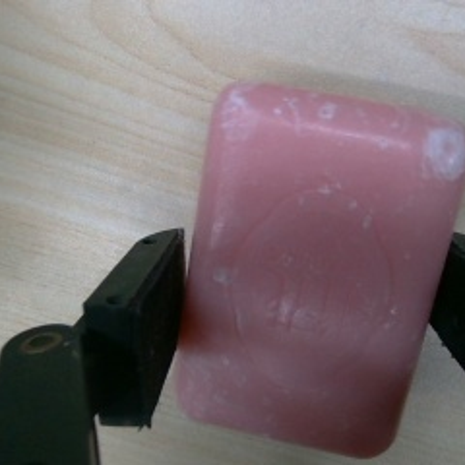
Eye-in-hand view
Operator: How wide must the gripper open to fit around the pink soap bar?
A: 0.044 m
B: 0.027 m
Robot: A
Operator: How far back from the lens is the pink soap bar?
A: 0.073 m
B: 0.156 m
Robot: A
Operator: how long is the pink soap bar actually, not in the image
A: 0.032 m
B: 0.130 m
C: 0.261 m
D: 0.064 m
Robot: D
